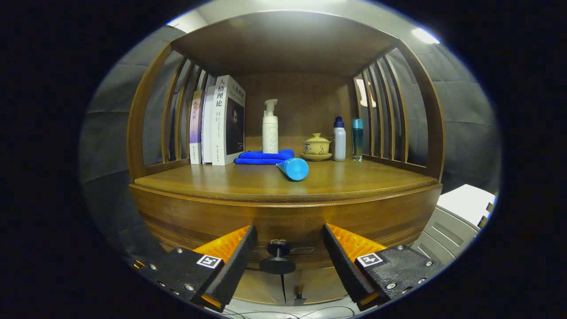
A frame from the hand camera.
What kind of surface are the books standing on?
They are standing on a brown wooden shelf.
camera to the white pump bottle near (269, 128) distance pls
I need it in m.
0.37
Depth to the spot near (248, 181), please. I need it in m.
0.20
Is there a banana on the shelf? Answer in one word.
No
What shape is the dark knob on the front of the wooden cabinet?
The knob is round.
